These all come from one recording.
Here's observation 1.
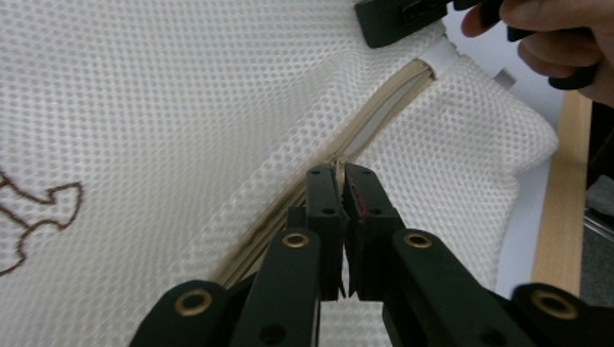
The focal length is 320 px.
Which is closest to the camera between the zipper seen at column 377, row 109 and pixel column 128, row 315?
pixel column 128, row 315
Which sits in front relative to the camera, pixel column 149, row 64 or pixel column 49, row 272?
pixel column 49, row 272
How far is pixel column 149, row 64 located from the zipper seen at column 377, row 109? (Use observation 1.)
119 mm
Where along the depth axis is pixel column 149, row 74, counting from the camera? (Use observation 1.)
163 mm
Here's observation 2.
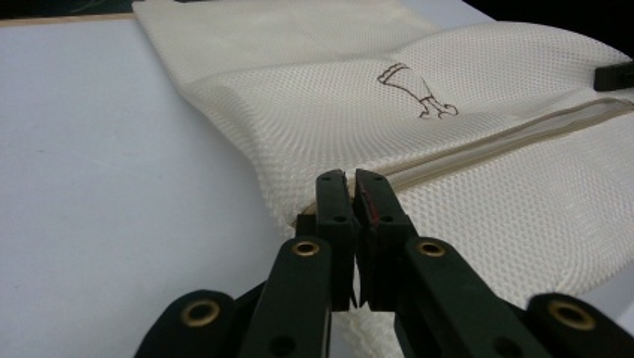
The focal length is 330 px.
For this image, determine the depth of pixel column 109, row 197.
209 mm
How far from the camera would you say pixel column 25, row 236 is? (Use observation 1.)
130 mm
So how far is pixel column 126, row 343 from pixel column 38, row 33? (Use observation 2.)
306 mm
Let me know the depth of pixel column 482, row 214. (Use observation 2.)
197 mm
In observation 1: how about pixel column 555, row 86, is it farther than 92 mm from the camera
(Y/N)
Y
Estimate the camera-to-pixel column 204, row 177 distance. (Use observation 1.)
137 mm
